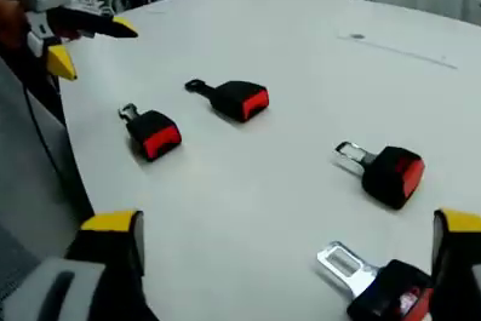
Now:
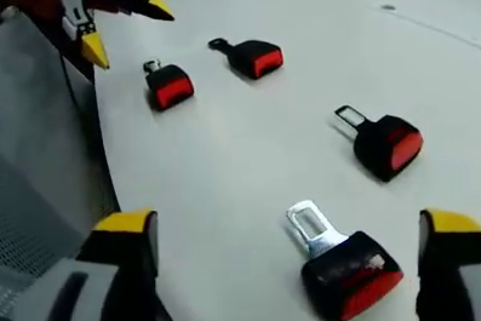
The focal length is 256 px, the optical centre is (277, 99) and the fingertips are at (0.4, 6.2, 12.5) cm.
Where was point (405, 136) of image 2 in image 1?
[410, 164]
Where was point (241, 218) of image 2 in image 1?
[270, 269]
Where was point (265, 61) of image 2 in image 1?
[253, 102]
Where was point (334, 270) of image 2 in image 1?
[385, 301]
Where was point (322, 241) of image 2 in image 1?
[360, 278]
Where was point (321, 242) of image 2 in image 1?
[359, 280]
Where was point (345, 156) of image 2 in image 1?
[355, 192]
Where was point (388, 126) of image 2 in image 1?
[391, 157]
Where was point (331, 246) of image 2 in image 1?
[370, 281]
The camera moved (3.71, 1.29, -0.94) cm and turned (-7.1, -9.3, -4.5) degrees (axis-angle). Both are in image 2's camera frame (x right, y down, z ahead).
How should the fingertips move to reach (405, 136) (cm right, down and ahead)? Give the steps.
Match in image 1: (410, 164)
Lens distortion: too large to triangulate
Estimated depth ≈ 18.8 cm
Right of the camera ≈ 10.4 cm
Down from the camera ≈ 3.0 cm
From the fingertips = (right, down, depth) − fingertips = (10.4, 3.0, 18.8) − (0.4, 6.2, 12.5) = (10.0, -3.2, 6.3) cm
Would closing now pinch that exact spot? no
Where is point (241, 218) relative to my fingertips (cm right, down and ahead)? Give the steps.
Match in image 1: (270, 269)
Lens distortion: noticeable, but triangulation still works here
Without the rotation = (270, 269) rotated by (7.1, 9.3, 4.5) degrees = (299, 228)
Shift in x = 299 − 241 = 58 px
Pixels from centre = 299 − 277 = 22 px
Depth = (focal length × move right − pixels from centre × move ahead) / shift = (256 × 3.71 − 22 × (-0.94)) / 58 = (949.76 − (-20.68)) / 58 = 970.44 / 58 = 16.7 cm
Right of the camera ≈ -2.5 cm
Down from the camera ≈ 8.5 cm
From the fingertips = (right, down, depth) − fingertips = (-2.5, 8.5, 16.7) − (0.4, 6.2, 12.5) = (-2.9, 2.3, 4.2) cm
Would closing now pinch that exact spot? no
